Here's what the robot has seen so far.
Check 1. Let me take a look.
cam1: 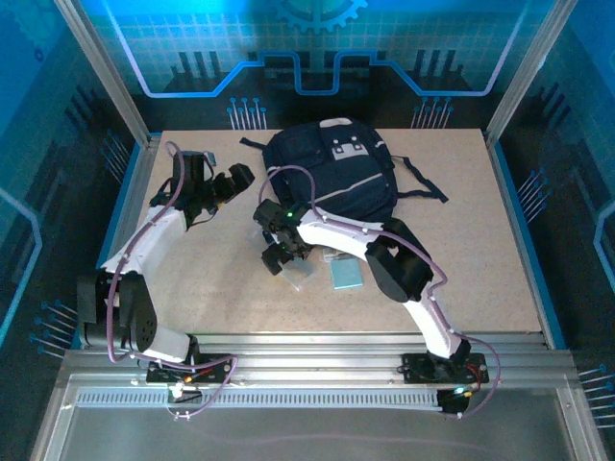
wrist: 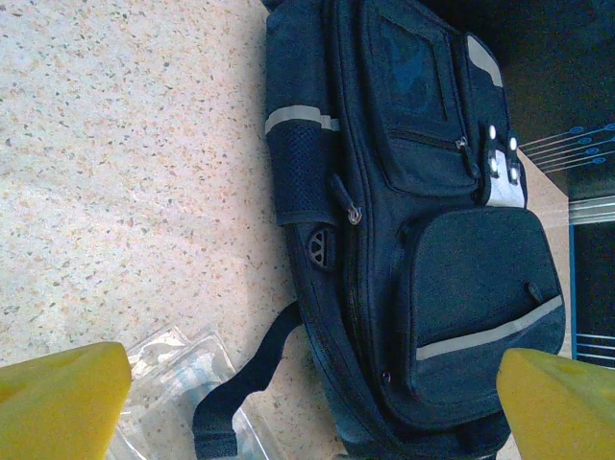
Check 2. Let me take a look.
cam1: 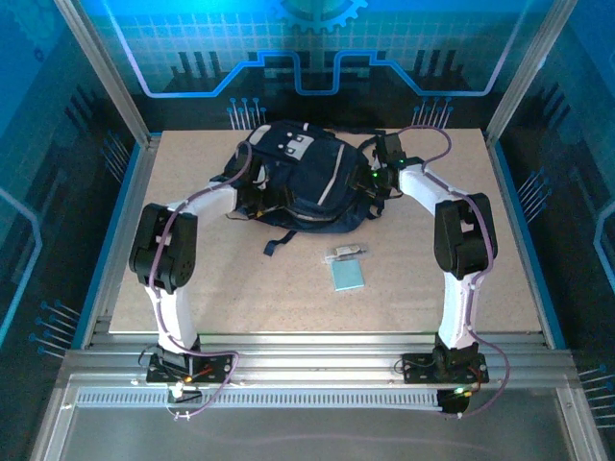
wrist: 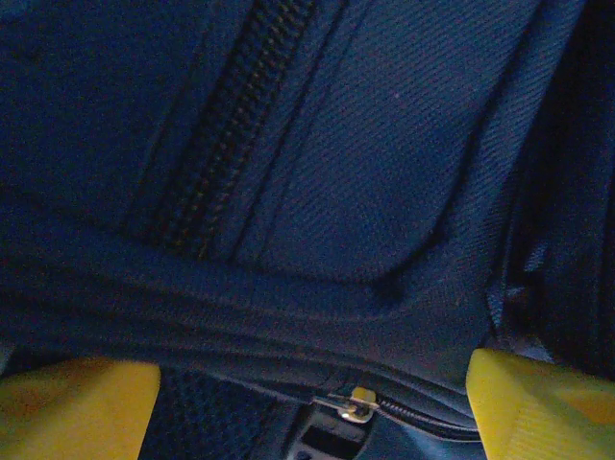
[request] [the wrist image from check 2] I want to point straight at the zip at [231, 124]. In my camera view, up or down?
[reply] In the picture, up.
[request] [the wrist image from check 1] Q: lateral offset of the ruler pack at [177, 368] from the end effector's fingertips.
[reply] Around 87 mm left.
